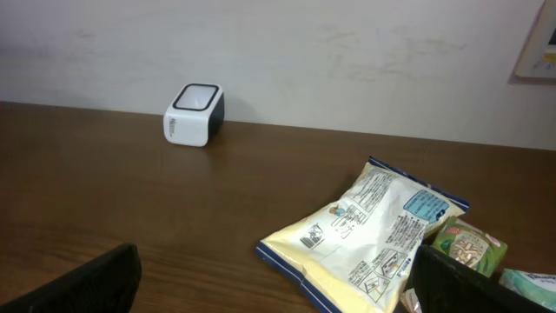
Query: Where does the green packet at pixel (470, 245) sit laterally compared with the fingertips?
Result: Right: 17.6 centimeters
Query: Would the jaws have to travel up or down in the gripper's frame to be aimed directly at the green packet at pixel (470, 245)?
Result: Down
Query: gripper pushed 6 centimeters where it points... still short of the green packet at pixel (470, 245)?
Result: Yes
